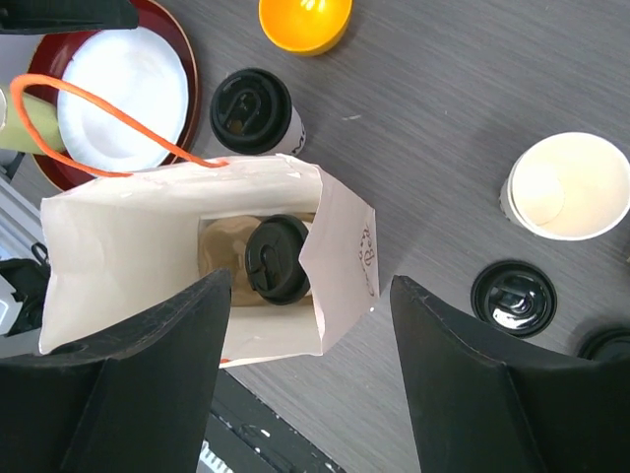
1. Distance of the spot at (549, 188) from the lens? Tell me briefly.
From the viewpoint of this photo, the spot at (549, 188) is 0.409 meters away.
2. Compute the depth of the spot at (437, 144) in camera coordinates. Tell me briefly.
From the lens, the spot at (437, 144) is about 0.460 meters away.
3. Let me know the depth of the spot at (331, 328). Tell me briefly.
From where the picture was taken, the spot at (331, 328) is about 0.229 meters away.
4. Where along the depth axis is the spot at (532, 319), counting from the camera? Tell me briefly.
Measured from the camera, the spot at (532, 319) is 0.418 meters away.
